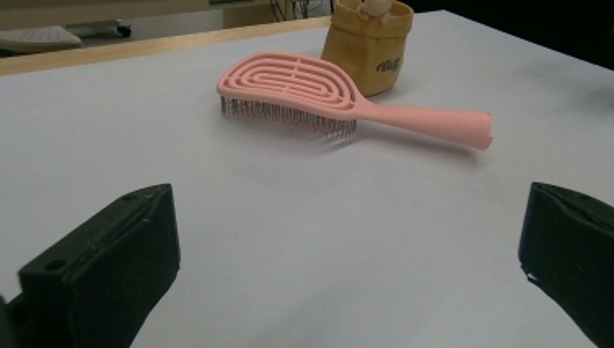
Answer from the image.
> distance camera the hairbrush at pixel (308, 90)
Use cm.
Somewhere near 27.9cm.
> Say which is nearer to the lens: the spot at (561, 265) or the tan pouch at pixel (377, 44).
the spot at (561, 265)
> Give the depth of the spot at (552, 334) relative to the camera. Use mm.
Its depth is about 173mm.
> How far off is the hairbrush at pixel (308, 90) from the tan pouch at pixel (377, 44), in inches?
I get 3.4in.
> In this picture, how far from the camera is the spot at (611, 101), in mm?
It's about 410mm away.
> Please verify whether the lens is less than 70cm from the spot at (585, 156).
yes
